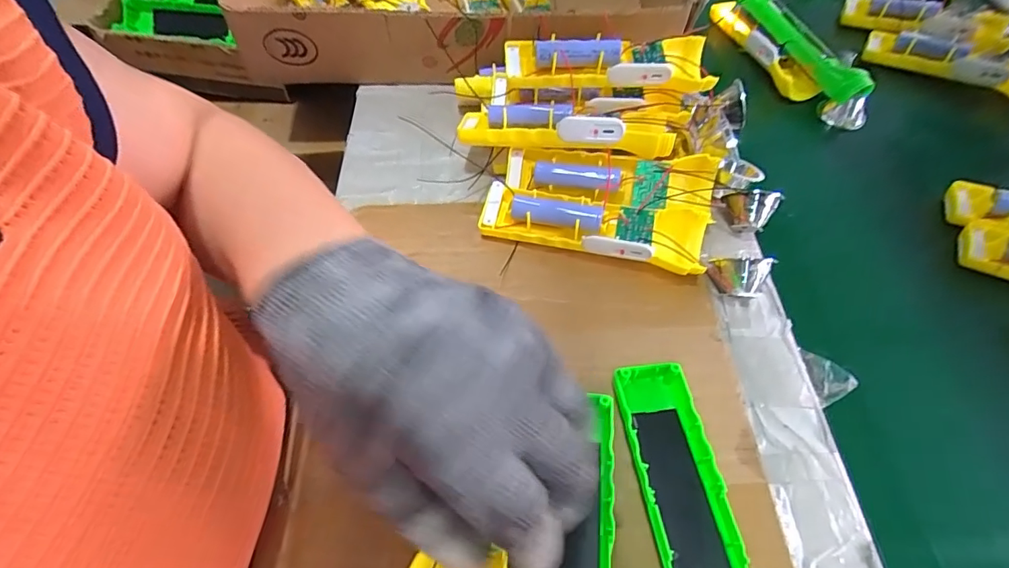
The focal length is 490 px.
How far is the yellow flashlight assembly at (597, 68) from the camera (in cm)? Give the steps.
Opposite edges: (506, 77), (716, 77)
Physical span ≈ 16.7 cm
Span in pixels = 716 − 506 = 210 px
Distance = focal length × physical span / span in pixels = 490 × 16.7 / 210 = 39.0 cm
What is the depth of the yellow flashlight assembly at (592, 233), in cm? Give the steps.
Opposite edges: (480, 213), (702, 245)
Physical span ≈ 16.5 cm
Span in pixels = √((702 − 480)² + (245 − 213)²) = 224 px
Distance = focal length × physical span / span in pixels = 490 × 16.5 / 224 = 36.1 cm
